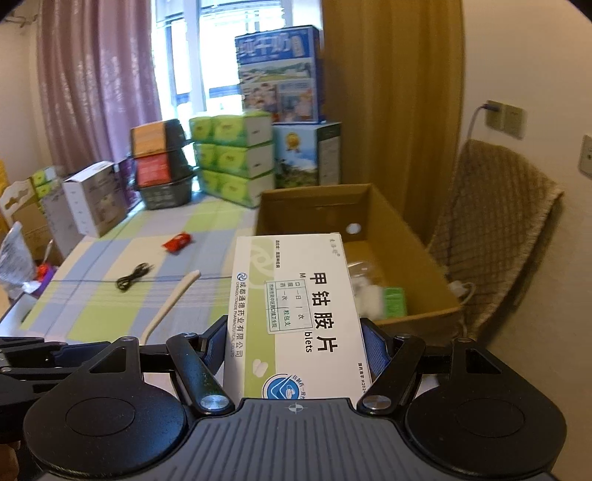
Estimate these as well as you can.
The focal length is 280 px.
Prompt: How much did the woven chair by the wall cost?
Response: Can't tell from the photo.

Prompt: The woven chair at <496, 237> is how far from the camera? I need it in millimeters. Just the number.
Response: 616

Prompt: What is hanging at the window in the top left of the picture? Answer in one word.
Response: Curtain

Prompt: camera distance: the point at <228, 355> less than the cardboard box at <322, 211>? (Y/N)
Response: Y.

Prompt: Guess how far the point at <268, 226> is from the lens. I need it in millimeters. Just the number.
Response: 527

Prompt: How far off is the point at <454, 156> from whoever took this picture? I need it in millimeters. Just the number.
Response: 850

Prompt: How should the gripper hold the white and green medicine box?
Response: Grip it gently by its sides so the thin carton isn't crushed.

